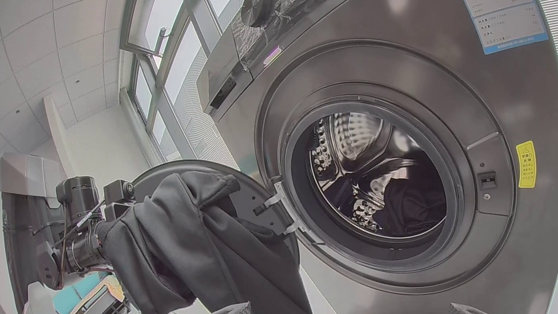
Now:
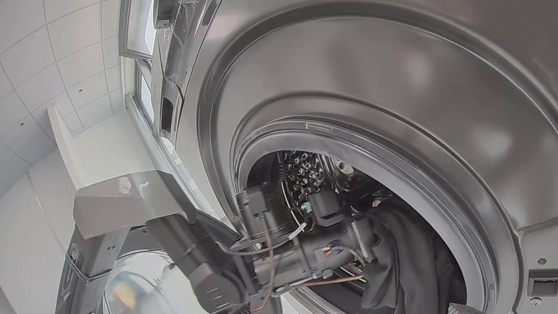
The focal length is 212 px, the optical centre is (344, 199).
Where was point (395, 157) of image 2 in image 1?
[402, 112]
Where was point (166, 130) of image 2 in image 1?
[211, 106]
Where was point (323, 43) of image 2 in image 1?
[370, 56]
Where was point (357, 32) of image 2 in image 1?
[388, 53]
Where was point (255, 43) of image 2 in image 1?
[329, 50]
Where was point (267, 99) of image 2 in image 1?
[328, 82]
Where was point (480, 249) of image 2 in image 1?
[447, 160]
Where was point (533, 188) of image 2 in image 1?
[466, 121]
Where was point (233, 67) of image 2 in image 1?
[307, 61]
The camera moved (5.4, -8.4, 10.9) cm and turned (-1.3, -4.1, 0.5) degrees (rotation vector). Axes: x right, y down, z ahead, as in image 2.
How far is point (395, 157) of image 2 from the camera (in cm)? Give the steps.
Match in image 1: (402, 112)
Lens distortion: too large to triangulate
Depth ≈ 11.5 cm
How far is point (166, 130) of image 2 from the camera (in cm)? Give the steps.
Match in image 1: (211, 106)
Lens distortion: too large to triangulate
Depth ≈ 29.6 cm
